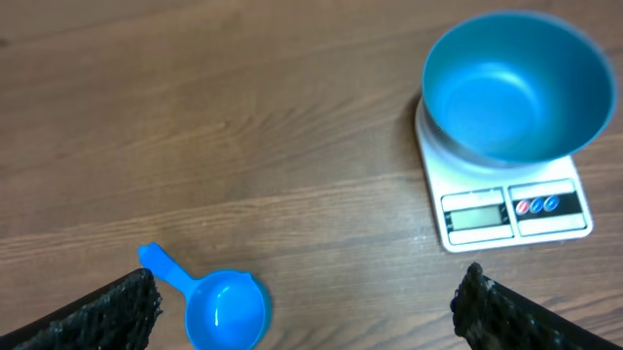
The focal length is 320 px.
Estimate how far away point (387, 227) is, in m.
0.373
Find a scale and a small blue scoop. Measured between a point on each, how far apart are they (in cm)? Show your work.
Scale: pixel (504, 204), depth ≈ 34.4 cm
Small blue scoop: pixel (228, 299), depth ≈ 36.5 cm
Difference across the image ≈ 32.8 cm
Depth difference = 36.5 − 34.4 = 2.1 cm
Straight-line distance = √(difference across the image² + depth difference²) = √(32.8² + 2.1²) = 32.9 cm
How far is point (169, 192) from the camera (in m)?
0.431
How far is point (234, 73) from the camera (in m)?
0.480
